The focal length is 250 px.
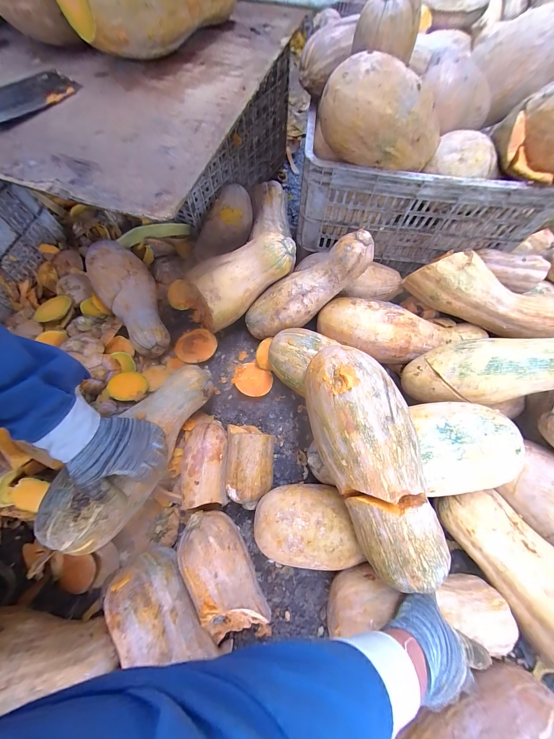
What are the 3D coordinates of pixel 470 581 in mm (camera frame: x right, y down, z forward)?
(311, 341, 396)

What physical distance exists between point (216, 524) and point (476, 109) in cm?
90.8

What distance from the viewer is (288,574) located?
43.9cm

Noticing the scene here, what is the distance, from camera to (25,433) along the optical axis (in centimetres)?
29.2

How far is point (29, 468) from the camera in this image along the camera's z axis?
0.420 metres

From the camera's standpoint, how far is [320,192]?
0.483 meters

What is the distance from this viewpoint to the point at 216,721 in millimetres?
148

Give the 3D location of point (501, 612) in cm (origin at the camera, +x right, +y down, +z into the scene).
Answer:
(32.8, 35.6, 36.1)

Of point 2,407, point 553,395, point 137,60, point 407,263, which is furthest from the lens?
point 407,263

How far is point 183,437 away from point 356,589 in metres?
0.382

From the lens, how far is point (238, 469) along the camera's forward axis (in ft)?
1.400

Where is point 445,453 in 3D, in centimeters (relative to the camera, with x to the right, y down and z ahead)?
(25.4, 12.7, 37.2)

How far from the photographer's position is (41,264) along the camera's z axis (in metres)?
0.646

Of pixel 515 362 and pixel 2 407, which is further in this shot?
pixel 515 362

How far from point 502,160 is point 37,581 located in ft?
3.658

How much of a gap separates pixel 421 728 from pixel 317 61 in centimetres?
102.3

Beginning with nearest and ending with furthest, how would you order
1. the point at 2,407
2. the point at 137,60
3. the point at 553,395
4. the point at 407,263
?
the point at 2,407
the point at 137,60
the point at 553,395
the point at 407,263

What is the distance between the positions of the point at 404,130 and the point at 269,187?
1.292 feet

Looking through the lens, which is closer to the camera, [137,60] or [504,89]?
[137,60]

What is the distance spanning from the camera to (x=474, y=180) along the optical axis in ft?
1.448

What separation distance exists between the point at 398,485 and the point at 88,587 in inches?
21.08

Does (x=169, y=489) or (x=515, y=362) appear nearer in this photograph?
(x=515, y=362)

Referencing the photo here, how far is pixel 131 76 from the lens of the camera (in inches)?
15.75
